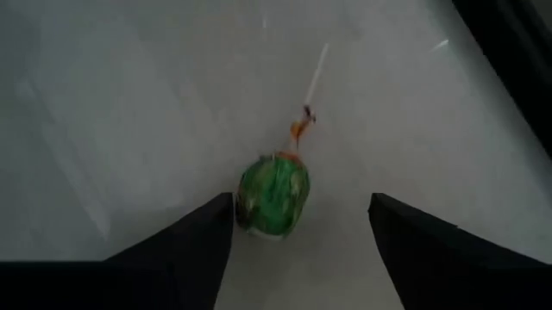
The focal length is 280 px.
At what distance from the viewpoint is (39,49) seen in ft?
0.359

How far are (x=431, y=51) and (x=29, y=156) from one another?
0.590 ft

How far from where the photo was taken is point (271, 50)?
0.124m

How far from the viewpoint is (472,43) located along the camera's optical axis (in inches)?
5.57

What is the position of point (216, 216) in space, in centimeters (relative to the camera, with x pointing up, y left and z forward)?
(-1.8, 1.8, 8.4)

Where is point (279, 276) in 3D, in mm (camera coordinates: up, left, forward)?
(-48, -1, 113)

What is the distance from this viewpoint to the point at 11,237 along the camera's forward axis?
10.0cm

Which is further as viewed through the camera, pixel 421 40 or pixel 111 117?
pixel 421 40

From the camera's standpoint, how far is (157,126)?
0.113m

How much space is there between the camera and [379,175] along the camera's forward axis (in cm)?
12.5

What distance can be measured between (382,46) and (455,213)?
0.085m

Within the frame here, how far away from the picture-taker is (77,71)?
11.1 cm

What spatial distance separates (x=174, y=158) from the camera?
4.43 inches

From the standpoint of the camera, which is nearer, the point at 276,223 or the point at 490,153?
the point at 276,223

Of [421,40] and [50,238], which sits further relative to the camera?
[421,40]

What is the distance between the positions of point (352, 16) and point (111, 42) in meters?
0.107

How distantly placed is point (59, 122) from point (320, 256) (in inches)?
4.58

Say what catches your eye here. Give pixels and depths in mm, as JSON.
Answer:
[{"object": "glossy table", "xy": [129, 112], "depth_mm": 112}, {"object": "round green lollipop", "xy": [272, 194], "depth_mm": 92}]
